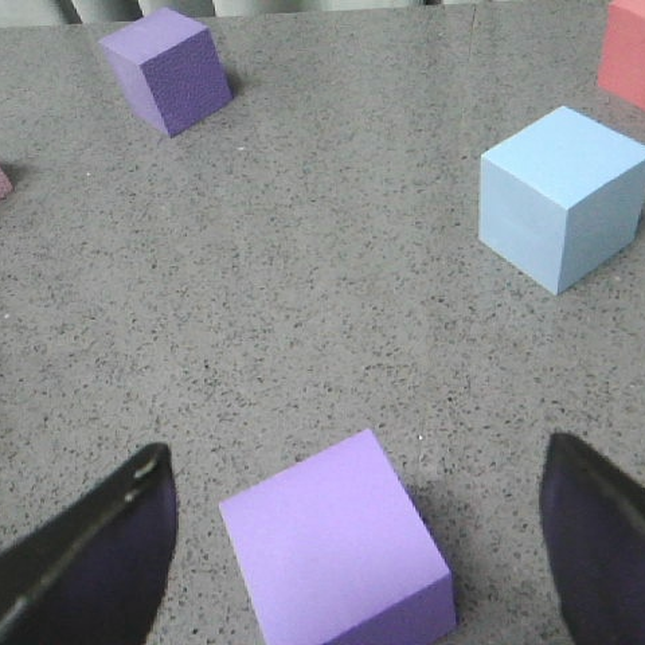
> the blue block at 566,182 how wide
Use cm. No need to be exact. Return JSON.
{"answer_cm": 9}
> How far off is the purple cube at 341,563 from whoever took this picture? Use cm. No need to be exact. Return JSON.
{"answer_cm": 22}
> Estimate, in the real 3D scene, the distance from the blue block at 566,182 to the purple cube at 341,563. Use cm. No need to be exact. Return JSON.
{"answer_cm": 21}
